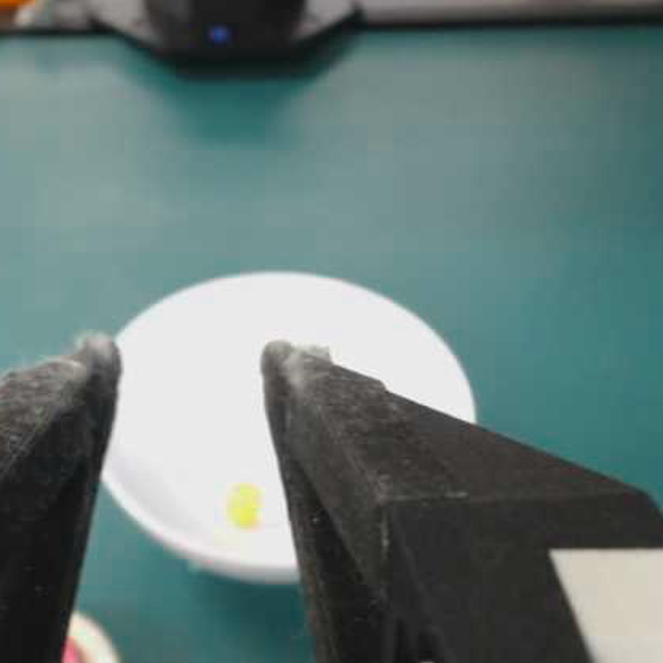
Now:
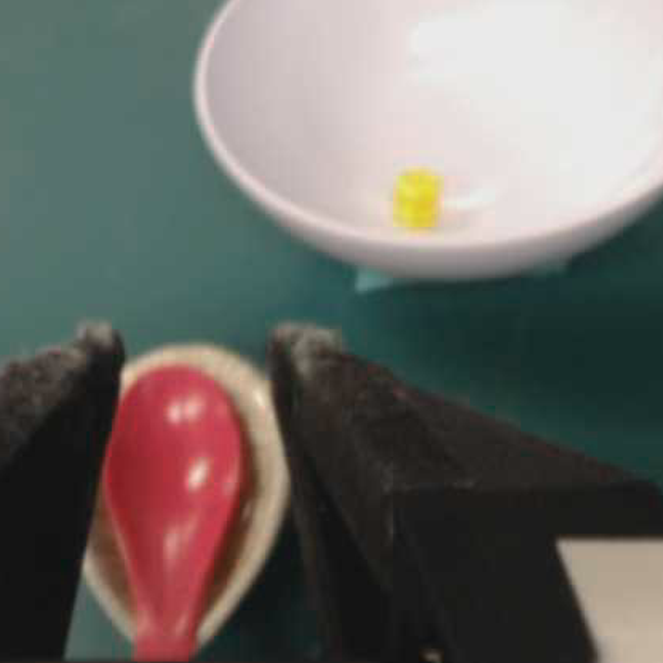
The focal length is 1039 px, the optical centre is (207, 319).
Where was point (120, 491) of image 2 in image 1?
out of view
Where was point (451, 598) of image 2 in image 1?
on the gripper
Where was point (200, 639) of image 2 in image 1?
out of view
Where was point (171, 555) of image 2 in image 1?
out of view
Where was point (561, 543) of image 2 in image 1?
on the gripper
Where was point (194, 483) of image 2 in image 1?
out of view
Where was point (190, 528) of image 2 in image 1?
out of view
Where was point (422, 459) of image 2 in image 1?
on the gripper
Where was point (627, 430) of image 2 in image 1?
out of view
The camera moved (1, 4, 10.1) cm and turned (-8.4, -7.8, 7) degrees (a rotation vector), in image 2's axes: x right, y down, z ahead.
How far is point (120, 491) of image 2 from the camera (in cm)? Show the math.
Same point in image 1: out of view, so can't triangulate
Depth ≈ 29.5 cm
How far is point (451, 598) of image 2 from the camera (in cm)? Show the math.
Same point in image 1: it moves with the camera, so can't triangulate
Depth ≈ 7.7 cm
